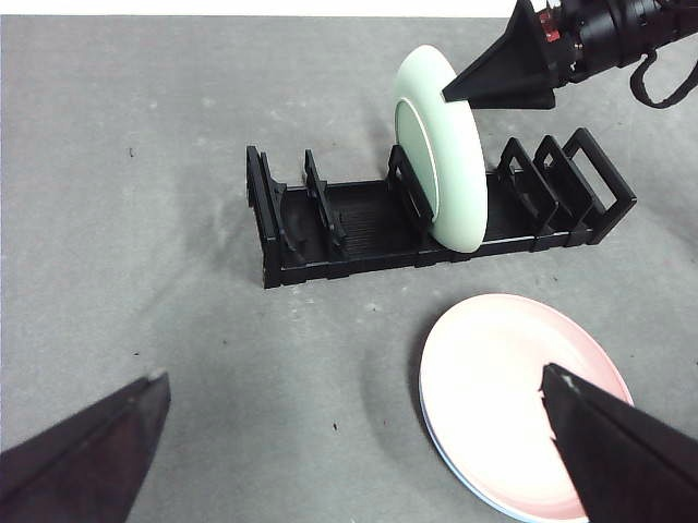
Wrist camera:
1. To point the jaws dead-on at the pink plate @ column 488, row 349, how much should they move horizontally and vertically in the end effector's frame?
Go 12.4cm to the right and 17.4cm down.
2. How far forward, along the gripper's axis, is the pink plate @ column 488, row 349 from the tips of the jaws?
It's 31.1cm.
